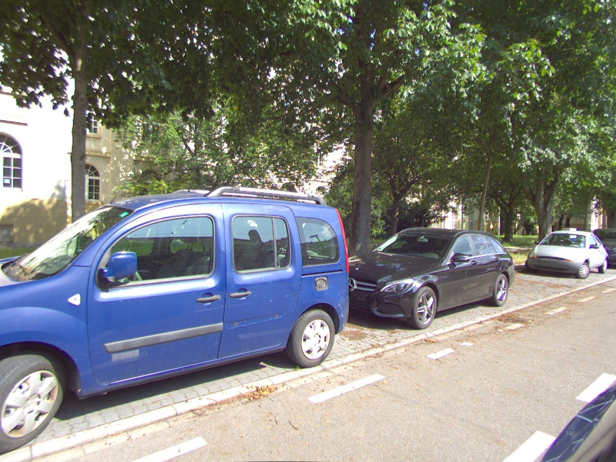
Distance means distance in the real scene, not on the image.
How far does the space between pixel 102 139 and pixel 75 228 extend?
22.9 meters

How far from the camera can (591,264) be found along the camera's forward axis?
40.9ft

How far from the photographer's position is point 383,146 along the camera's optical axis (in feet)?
57.3

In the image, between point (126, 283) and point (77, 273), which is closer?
point (77, 273)

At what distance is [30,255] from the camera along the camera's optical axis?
127 inches

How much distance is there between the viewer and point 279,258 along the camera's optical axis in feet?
14.2

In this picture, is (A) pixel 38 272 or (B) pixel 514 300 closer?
(A) pixel 38 272

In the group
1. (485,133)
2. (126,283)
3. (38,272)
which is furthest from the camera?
(485,133)

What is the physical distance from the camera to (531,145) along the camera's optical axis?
14.2 meters

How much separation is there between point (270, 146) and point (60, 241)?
1155 centimetres

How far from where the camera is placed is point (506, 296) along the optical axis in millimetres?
8008

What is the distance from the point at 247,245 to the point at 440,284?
3166 mm

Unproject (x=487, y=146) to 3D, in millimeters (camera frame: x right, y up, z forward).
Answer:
(8211, 3771, 18190)

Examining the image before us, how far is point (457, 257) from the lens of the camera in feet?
21.8

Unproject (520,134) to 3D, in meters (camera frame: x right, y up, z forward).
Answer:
(7.23, 3.17, 13.58)

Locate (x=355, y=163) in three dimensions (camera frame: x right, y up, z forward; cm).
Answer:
(139, 191, 1140)

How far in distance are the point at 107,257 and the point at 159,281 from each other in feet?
5.59

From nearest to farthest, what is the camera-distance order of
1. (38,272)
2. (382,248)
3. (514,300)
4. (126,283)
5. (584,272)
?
(38,272) < (126,283) < (382,248) < (514,300) < (584,272)

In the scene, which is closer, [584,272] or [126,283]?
[126,283]

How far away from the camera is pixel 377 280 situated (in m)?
5.93

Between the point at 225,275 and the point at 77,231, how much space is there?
72.5 inches

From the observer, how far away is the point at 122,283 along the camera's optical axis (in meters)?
4.11

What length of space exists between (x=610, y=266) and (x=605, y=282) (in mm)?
3449
